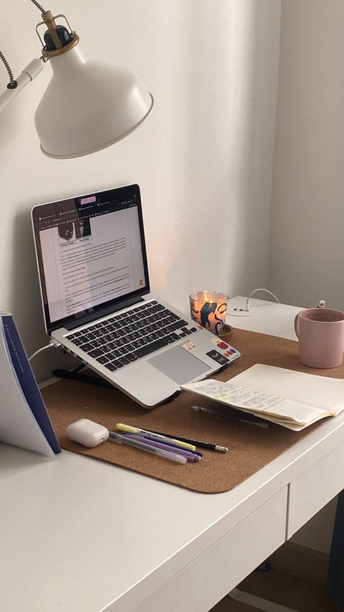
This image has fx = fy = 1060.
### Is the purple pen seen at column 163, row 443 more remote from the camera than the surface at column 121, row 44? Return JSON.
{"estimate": false}

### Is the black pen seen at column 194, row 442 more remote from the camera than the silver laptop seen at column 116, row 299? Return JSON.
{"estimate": false}

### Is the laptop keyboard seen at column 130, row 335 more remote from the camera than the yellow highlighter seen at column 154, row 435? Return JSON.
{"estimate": true}

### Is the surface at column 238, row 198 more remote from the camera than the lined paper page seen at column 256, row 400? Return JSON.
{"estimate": true}

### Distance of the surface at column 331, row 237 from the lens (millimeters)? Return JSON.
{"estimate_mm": 2327}

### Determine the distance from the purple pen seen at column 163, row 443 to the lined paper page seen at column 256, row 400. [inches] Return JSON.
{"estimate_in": 6.8}

